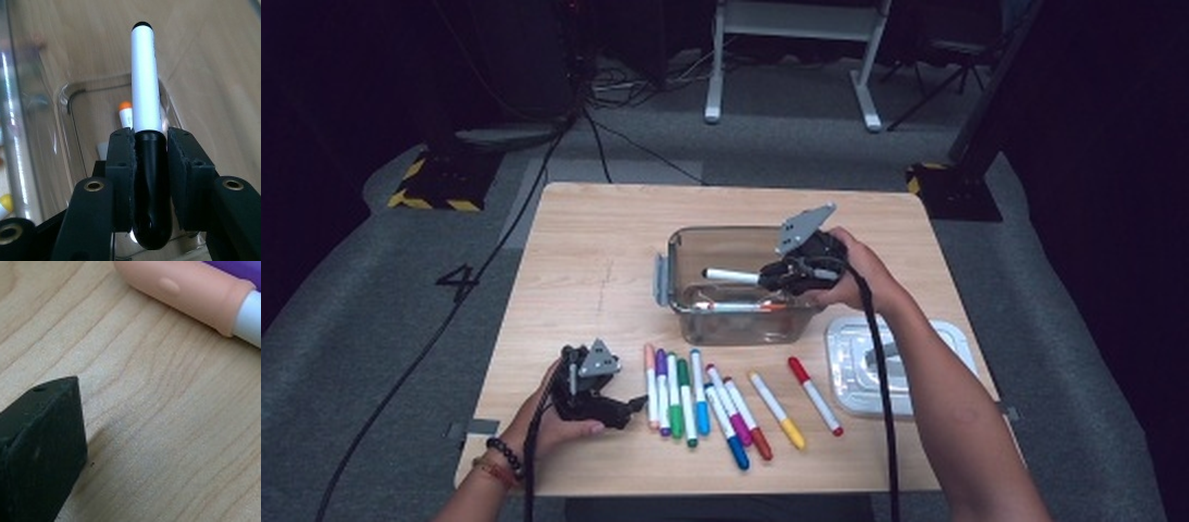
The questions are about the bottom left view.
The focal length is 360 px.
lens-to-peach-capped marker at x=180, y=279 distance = 11 centimeters
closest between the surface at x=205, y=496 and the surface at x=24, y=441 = the surface at x=24, y=441
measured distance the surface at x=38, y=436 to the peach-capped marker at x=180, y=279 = 7 centimeters
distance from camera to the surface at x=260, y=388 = 10 centimeters
